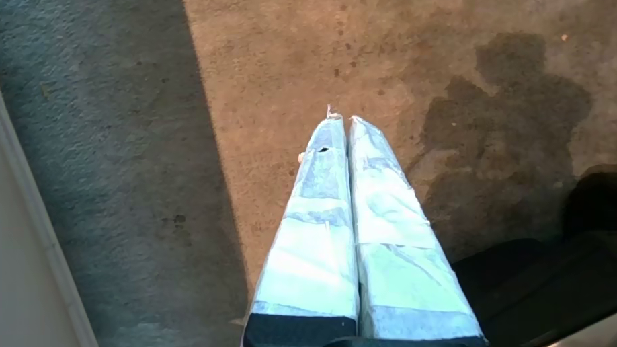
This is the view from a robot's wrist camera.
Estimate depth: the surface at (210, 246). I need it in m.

0.569 meters.

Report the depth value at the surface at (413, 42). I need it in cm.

47.0 centimeters.

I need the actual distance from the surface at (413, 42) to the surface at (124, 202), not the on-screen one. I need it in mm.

399 millimeters.

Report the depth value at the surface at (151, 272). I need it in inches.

23.0 inches.

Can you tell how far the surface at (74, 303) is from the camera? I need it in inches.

16.5 inches.

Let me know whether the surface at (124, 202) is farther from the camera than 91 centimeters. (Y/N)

N.

